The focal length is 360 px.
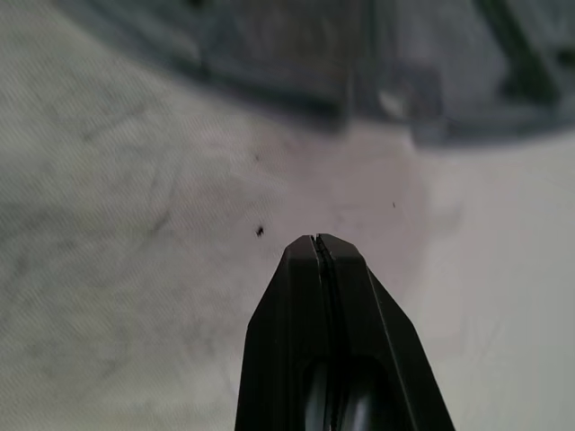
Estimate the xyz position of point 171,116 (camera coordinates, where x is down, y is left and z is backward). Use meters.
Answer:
(-0.030, 0.034, -0.106)

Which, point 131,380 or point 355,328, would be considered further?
point 131,380

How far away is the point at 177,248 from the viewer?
0.110 metres

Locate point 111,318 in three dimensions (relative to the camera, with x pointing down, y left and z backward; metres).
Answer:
(0.029, 0.049, -0.101)

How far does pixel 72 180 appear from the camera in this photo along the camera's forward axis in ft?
0.324

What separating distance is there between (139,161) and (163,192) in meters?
0.011

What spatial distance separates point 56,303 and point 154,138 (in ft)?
0.174

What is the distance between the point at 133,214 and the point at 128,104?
32 mm

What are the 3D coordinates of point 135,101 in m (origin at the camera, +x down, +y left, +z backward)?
(-0.033, 0.043, -0.103)

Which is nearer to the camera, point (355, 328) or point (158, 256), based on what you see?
point (355, 328)

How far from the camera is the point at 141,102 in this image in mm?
103

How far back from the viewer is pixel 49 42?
0.304 feet

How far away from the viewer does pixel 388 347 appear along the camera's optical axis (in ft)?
0.199

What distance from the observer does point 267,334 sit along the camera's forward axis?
6.4 centimetres

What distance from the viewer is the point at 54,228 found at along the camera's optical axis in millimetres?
96

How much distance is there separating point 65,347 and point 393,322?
0.087 m

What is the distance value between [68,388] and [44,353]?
0.012m

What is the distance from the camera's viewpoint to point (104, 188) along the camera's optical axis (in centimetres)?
10.2

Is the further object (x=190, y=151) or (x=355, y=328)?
(x=190, y=151)

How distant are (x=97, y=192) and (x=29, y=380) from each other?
0.052 meters

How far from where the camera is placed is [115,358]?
0.334 ft
